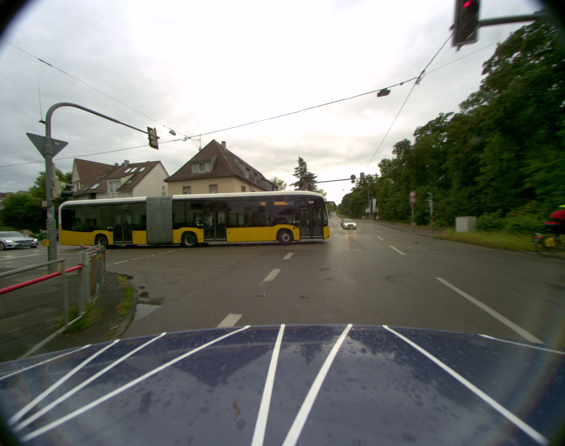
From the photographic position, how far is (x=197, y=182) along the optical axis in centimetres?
2627

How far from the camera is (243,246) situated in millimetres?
13358

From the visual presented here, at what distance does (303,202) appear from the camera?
11.9 metres

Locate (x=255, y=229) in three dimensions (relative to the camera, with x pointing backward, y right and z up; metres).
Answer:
(-12.01, -1.73, -0.26)

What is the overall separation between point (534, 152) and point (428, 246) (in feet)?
47.4

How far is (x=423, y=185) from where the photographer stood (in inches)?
1315

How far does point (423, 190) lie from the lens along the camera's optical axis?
28.3 meters

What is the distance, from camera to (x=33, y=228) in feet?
105

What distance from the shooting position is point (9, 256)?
1212 cm

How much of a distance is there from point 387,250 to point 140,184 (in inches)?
1339

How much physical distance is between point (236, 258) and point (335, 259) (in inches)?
171

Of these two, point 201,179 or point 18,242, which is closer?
point 18,242

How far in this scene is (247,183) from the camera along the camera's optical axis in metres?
28.6

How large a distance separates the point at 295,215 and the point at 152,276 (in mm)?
9087

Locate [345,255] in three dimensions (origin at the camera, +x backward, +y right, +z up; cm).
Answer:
(-810, 254, -124)

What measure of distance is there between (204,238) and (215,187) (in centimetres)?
1535

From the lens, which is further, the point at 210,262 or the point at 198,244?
the point at 198,244

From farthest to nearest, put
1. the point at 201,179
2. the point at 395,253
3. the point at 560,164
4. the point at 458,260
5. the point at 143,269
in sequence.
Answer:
1. the point at 201,179
2. the point at 560,164
3. the point at 395,253
4. the point at 143,269
5. the point at 458,260

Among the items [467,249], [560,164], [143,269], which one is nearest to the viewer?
[143,269]

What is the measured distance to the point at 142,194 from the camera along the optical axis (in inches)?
1176

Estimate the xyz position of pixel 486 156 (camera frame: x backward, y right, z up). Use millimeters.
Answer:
(-17084, 17441, 5880)

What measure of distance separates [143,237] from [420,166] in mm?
40163

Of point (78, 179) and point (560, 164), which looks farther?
point (78, 179)
